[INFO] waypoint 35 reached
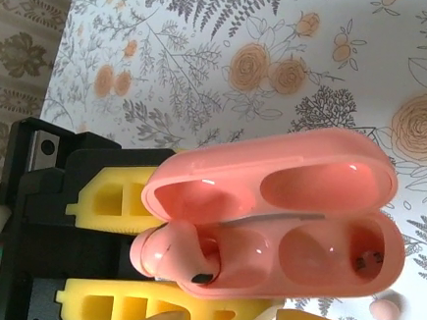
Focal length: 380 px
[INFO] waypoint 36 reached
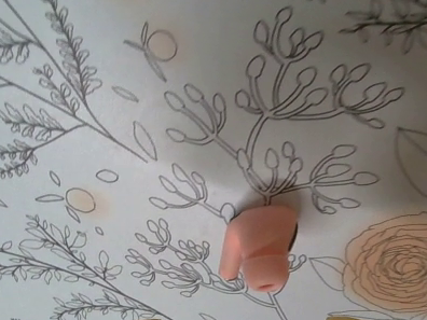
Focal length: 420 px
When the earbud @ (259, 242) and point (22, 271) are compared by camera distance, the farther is point (22, 271).
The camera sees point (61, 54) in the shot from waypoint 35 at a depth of 55.2 cm.
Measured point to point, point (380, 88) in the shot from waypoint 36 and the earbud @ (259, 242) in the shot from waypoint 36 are 4.7 cm apart.
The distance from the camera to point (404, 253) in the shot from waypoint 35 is 8.4 cm.
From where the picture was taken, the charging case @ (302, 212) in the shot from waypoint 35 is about 9.1 cm away.
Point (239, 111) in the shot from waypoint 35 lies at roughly 31.6 cm from the camera.
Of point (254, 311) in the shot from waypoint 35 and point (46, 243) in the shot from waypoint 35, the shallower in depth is point (254, 311) in the shot from waypoint 35.
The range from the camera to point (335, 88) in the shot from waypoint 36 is 9.3 cm.
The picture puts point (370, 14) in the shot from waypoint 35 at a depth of 25.4 cm.
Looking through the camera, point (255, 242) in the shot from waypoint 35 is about 9.9 cm away.
